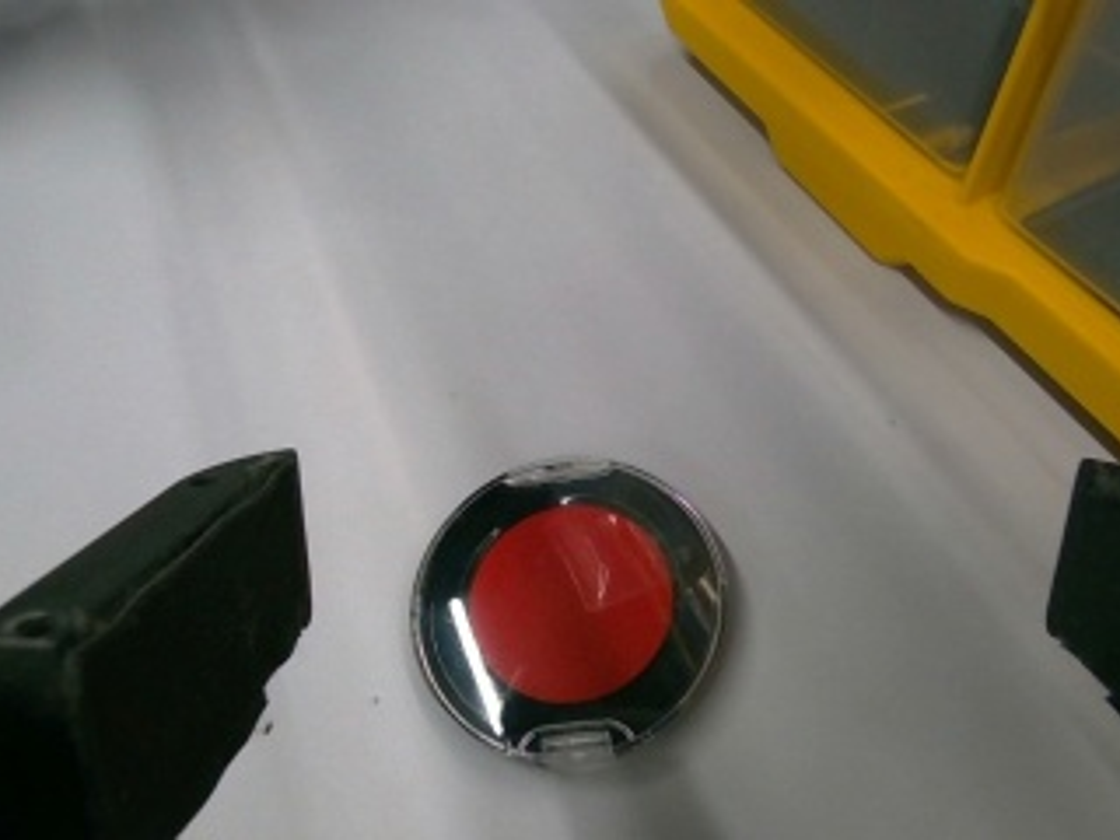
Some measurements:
How wide do my fingers need to spread to hold the round compact located at (568, 596)?
=> 6.0 centimetres
Estimate how far from the lens the round compact located at (568, 596) is.
=> 14.9 centimetres
